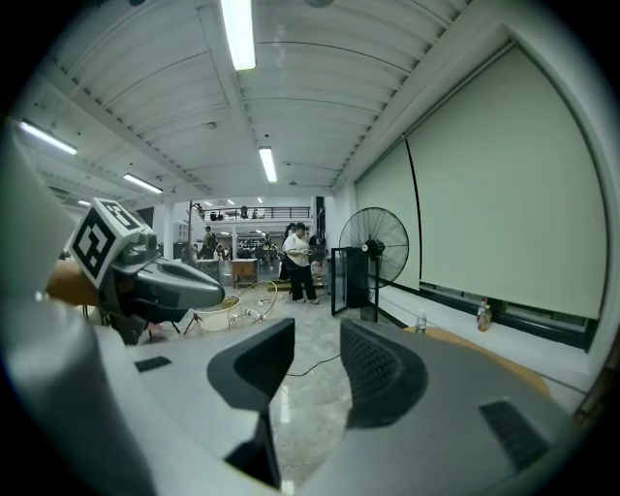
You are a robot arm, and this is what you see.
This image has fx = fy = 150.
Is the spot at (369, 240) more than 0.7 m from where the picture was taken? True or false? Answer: true
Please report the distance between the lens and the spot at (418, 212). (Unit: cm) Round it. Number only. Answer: 155
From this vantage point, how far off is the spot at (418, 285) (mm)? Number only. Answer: 1570
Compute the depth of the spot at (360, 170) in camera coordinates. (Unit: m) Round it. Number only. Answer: 2.82
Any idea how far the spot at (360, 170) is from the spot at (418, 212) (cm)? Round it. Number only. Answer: 176
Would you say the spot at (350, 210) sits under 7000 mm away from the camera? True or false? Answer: true
